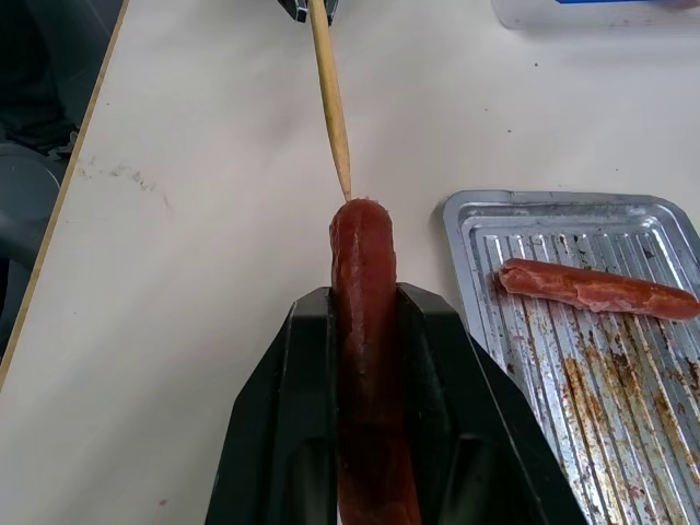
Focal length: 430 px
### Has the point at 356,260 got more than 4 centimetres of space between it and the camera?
Yes

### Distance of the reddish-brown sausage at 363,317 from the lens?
Approx. 8.4 centimetres

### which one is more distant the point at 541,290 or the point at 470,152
The point at 470,152

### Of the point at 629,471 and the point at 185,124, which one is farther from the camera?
The point at 185,124

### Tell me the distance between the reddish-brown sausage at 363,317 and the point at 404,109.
Approx. 20.3 centimetres

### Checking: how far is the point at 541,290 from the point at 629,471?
Approx. 8.3 centimetres

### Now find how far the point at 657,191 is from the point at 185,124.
Approx. 27.0 centimetres

